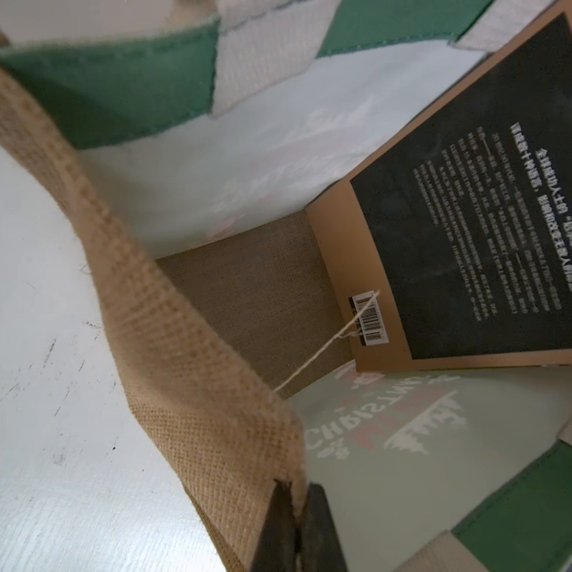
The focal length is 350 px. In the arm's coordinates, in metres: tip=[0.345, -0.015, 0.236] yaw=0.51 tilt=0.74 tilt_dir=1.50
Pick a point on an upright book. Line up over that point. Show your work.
Upright book: at (503, 214)
Going straight down, the gripper lands at: (181, 405)
Offset right in the image ≈ 0.139 m
Offset up in the image ≈ 0.110 m
Image right, in the arm's axes = (cos(yaw), sin(yaw)) = (cos(0.51), sin(0.51)) = (0.873, 0.488)
Image up, in the arm's axes = (-sin(yaw), cos(yaw)) = (-0.488, 0.873)
Move = offset right × image right + offset up × image up = 0.139 × (0.873, 0.488) + 0.110 × (-0.488, 0.873) = (0.068, 0.164) m
Goal = tip + move = (0.345, -0.015) + (0.068, 0.164) = (0.413, 0.149) m
Length of the move = √(0.068² + 0.164²) = 0.178 m
Lined up before moving (within 0.02 m)? 0.178 ≥ 0.02, so no
